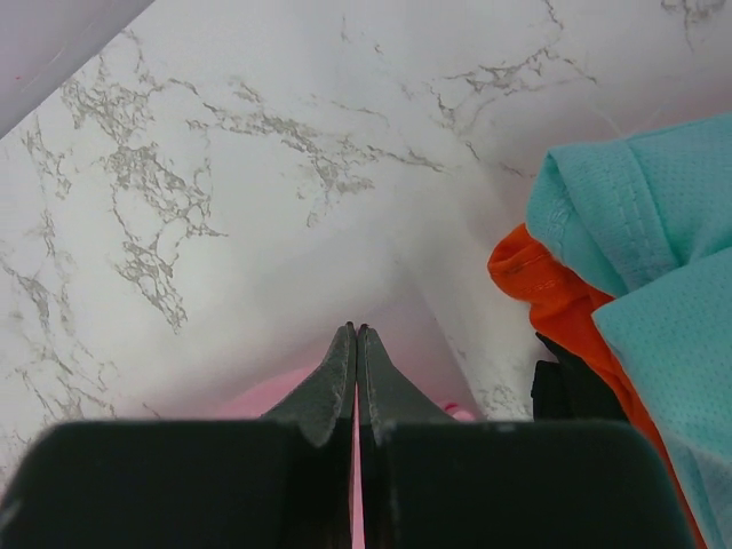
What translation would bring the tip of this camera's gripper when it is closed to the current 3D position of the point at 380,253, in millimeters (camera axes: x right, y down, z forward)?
(8, -30, 33)

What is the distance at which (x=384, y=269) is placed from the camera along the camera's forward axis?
0.597ft

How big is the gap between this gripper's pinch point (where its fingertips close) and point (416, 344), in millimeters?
40

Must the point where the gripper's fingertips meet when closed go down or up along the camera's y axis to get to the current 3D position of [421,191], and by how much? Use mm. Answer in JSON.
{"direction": "up", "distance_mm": 53}

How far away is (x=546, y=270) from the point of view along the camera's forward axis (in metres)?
0.12

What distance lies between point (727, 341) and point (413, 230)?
0.11 m

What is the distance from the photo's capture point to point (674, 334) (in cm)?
8.2

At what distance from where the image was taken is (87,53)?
0.713 ft

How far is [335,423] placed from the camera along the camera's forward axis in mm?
74

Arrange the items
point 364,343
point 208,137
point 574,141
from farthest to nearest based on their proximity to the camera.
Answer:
point 208,137, point 574,141, point 364,343

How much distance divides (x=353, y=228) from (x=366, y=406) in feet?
0.36

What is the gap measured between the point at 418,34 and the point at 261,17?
0.07 metres

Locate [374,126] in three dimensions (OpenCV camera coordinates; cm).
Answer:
(0.4, -5.9, 17.7)

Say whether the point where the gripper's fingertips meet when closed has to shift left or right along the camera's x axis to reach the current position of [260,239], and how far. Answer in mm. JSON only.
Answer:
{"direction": "left", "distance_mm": 44}

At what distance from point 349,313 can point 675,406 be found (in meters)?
0.12

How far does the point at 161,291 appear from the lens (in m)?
0.22

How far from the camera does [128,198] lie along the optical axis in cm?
21.8

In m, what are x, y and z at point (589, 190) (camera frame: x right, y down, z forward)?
(0.051, -0.019, 0.101)

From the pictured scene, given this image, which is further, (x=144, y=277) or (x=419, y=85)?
(x=144, y=277)

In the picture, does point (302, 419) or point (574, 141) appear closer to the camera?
point (302, 419)

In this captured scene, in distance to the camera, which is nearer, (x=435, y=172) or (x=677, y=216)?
(x=677, y=216)

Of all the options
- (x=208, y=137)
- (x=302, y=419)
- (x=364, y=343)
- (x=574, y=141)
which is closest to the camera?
(x=302, y=419)

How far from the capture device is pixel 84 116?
22.2 cm

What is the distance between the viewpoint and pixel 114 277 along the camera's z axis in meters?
0.23

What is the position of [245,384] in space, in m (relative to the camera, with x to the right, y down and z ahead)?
(-0.055, 0.051, 0.208)

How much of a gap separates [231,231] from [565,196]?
0.14 meters

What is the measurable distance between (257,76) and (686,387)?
0.607 feet
